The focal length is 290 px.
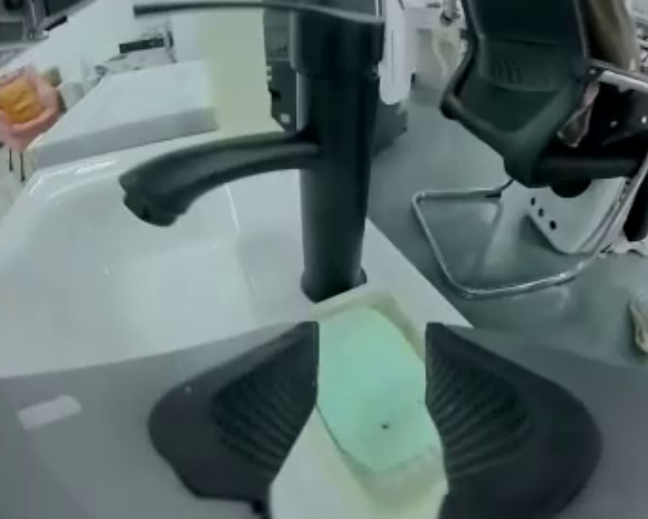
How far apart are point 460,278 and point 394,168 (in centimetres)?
63.8

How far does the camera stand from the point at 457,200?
40.08 inches

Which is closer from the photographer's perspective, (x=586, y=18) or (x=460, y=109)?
(x=586, y=18)

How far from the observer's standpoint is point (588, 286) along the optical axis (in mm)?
691

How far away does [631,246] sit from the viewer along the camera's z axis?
71.4cm

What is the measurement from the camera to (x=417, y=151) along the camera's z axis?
1313mm

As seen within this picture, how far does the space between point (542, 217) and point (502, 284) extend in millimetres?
326

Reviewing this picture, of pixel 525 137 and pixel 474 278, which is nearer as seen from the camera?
pixel 525 137

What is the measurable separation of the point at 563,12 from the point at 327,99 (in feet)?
1.640

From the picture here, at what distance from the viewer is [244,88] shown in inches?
12.57

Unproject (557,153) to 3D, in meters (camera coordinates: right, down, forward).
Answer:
(0.495, -0.202, 0.453)

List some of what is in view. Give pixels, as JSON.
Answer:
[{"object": "soap", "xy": [381, 409]}]

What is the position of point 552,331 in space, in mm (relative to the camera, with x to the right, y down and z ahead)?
(585, 227, 632)

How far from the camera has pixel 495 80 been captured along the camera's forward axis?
51.9 cm

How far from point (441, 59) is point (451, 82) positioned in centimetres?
183.2

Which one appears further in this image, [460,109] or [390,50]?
[390,50]

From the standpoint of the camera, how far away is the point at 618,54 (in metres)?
0.245

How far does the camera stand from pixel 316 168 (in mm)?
139
